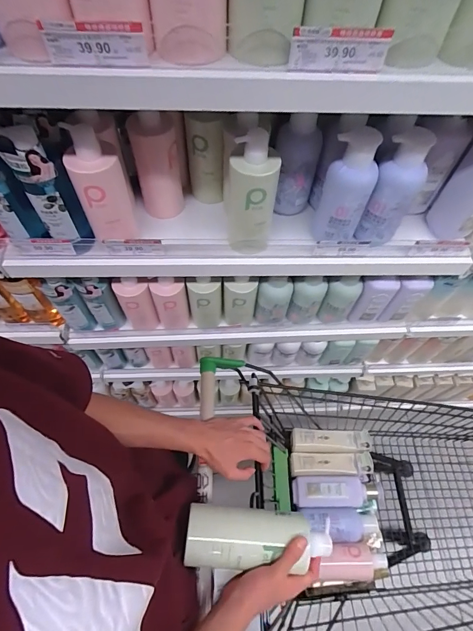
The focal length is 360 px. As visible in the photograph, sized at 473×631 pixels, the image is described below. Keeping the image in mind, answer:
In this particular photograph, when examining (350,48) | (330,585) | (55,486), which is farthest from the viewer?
(330,585)

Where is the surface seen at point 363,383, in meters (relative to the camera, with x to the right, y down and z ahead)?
(0.452, 0.240, 1.268)

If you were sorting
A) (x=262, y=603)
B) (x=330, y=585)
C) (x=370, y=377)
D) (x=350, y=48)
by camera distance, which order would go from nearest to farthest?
(x=350, y=48), (x=262, y=603), (x=330, y=585), (x=370, y=377)

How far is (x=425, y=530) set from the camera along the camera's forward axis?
3.245 feet

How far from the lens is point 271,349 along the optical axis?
1123mm

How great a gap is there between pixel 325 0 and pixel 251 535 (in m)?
0.644

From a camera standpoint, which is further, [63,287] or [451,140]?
[63,287]

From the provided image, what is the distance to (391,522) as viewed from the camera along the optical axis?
3.301 ft

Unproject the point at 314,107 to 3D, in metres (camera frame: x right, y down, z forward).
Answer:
(0.088, -0.235, 0.402)

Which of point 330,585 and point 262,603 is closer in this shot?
point 262,603

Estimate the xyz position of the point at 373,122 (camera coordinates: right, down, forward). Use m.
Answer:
(0.221, -0.312, 0.575)

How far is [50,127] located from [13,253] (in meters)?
0.228

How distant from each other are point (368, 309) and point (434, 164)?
0.357 m

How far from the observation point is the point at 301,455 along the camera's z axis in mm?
1004

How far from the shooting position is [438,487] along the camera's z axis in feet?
3.383

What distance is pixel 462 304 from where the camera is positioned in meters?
0.895

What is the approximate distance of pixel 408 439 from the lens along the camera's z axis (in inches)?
43.05

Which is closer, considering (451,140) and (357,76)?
(357,76)

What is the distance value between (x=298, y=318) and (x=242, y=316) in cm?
13.8

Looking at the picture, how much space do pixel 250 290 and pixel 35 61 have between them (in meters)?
0.522

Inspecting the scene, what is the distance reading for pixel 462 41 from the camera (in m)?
0.392

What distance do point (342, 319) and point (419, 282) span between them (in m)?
0.196

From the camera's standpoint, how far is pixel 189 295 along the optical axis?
2.592 feet
